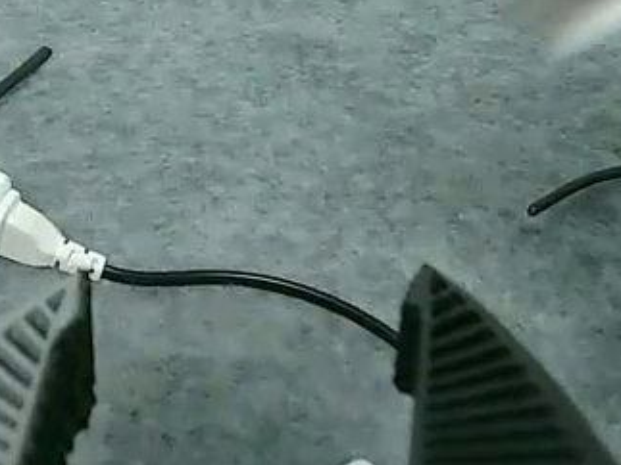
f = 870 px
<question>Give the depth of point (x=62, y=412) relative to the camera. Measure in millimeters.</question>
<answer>It's roughly 103 mm from the lens.</answer>
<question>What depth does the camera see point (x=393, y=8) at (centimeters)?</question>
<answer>Its depth is about 40.3 cm.</answer>
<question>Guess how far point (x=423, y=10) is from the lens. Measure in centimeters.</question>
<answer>It's roughly 40.5 cm from the lens.</answer>
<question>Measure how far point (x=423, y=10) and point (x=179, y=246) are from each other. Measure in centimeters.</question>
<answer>They're about 18.3 cm apart.</answer>
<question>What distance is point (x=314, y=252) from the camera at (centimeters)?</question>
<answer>30.1 cm, roughly.</answer>
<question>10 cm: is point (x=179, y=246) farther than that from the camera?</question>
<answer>yes</answer>
